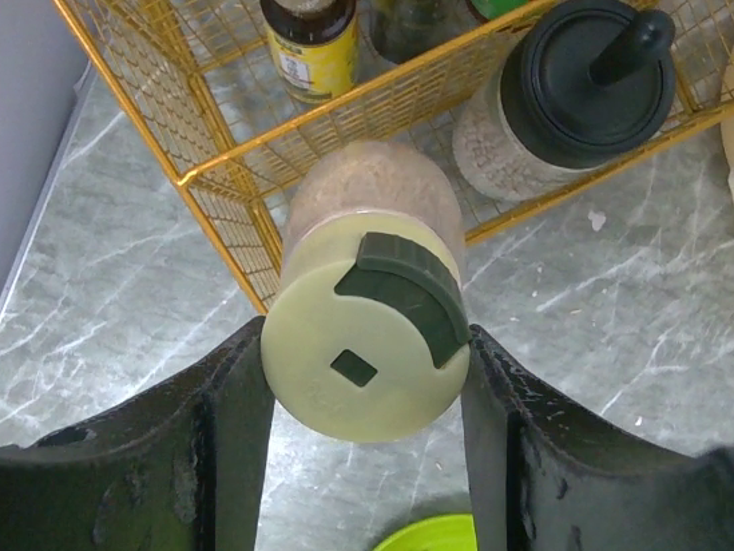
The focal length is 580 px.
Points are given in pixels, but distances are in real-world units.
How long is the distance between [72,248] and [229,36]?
16.3 centimetres

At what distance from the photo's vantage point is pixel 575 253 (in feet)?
1.199

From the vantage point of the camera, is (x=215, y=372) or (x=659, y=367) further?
(x=659, y=367)

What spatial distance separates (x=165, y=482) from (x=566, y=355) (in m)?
0.338

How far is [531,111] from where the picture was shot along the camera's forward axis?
213 millimetres

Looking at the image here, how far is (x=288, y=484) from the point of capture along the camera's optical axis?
37.7 cm

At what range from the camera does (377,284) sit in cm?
12.2

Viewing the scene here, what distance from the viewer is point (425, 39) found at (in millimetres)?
273

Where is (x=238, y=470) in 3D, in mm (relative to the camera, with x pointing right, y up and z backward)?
(-22, -34, -102)

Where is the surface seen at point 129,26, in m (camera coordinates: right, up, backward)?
(-0.097, 0.102, -0.237)

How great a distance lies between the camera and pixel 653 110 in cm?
21.2

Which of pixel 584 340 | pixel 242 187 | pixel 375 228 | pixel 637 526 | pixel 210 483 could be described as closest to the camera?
pixel 637 526

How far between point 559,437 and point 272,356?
67mm

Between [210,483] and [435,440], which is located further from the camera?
[435,440]

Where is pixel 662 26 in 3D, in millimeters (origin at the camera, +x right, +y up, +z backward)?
(91, 77, -170)

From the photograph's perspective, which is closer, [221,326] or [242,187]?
[242,187]

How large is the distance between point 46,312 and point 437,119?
0.273 meters

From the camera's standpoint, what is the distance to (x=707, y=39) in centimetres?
34.9

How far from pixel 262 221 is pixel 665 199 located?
10.03 inches

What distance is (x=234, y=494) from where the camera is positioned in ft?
0.328

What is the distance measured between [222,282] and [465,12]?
0.217 metres

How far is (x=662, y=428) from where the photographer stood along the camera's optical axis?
0.374 m

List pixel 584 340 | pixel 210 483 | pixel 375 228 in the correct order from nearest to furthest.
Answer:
1. pixel 210 483
2. pixel 375 228
3. pixel 584 340
